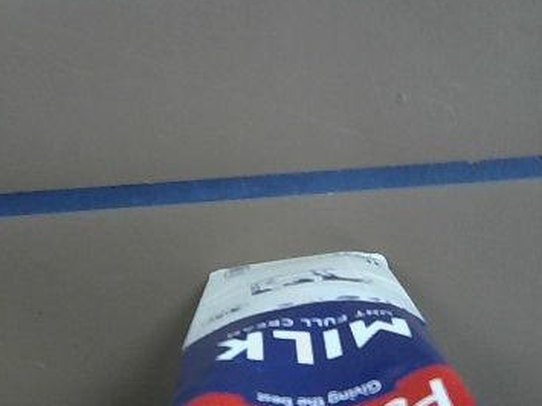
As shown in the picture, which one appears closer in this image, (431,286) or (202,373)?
(202,373)

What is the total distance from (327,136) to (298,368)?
0.504 ft

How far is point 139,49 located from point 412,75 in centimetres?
11.3

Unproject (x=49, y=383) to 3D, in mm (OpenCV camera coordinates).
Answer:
(-93, 76, 305)

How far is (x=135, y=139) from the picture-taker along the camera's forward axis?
29.4 centimetres

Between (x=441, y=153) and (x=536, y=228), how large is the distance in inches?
2.07

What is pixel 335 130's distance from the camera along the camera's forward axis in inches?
11.60

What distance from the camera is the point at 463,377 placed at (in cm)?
30.7

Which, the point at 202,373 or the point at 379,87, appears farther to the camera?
the point at 379,87

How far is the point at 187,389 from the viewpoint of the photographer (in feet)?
0.511

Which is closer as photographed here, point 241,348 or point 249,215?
point 241,348

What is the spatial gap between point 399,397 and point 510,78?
0.193 metres

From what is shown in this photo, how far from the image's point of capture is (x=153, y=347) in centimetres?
30.4

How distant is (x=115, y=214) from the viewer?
29.8cm

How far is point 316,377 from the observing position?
15.2 cm

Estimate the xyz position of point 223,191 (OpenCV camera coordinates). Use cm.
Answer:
(-2.0, -0.5, 29.7)

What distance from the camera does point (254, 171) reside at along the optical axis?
0.972ft

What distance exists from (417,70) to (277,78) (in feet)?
0.192

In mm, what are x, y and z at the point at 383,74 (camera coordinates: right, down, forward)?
(47, -54, 292)

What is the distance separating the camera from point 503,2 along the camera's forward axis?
0.289m

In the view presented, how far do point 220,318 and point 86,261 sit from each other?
0.114 meters
